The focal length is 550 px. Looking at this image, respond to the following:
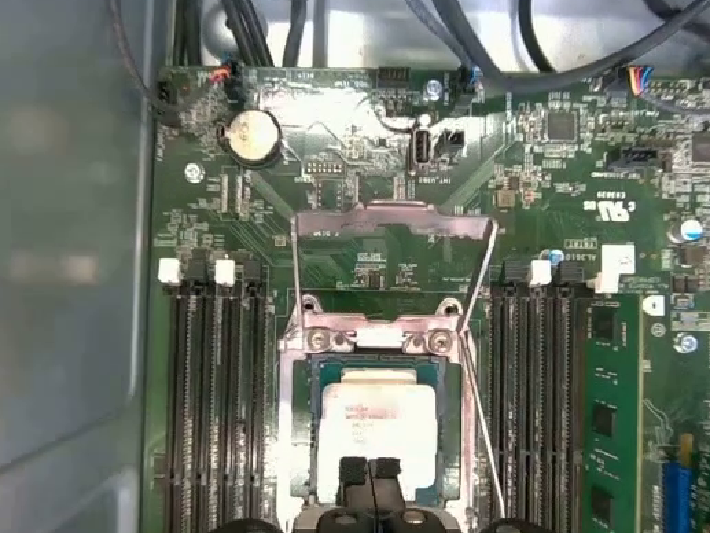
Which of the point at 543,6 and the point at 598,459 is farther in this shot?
the point at 543,6

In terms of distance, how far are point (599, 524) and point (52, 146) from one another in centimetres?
21.5

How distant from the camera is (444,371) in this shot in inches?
8.25

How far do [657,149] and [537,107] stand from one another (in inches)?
1.94

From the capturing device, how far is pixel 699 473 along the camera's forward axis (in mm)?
197

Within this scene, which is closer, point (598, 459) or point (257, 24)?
point (598, 459)

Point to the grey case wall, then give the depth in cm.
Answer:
(25, 278), 13.2 cm

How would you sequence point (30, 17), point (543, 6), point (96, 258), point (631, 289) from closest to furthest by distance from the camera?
point (30, 17), point (96, 258), point (631, 289), point (543, 6)

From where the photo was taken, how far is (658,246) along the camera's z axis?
0.219 meters

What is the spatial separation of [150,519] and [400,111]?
187 mm

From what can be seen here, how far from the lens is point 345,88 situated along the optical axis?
219mm

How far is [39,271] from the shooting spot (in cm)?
13.9

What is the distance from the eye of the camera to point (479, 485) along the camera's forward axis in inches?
8.24

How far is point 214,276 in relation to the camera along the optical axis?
0.655ft

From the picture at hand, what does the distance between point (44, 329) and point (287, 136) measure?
0.116m

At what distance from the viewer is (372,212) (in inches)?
6.05

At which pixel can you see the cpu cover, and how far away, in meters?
(390, 219), 0.156 meters

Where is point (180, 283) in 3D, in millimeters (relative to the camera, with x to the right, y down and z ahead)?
(-64, 6, 199)

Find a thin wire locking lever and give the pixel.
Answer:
[489, 443]

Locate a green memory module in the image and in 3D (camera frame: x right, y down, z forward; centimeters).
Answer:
[602,416], at (8.8, 5.4, 19.5)

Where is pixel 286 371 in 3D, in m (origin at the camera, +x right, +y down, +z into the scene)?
(-0.027, 0.040, 0.209)
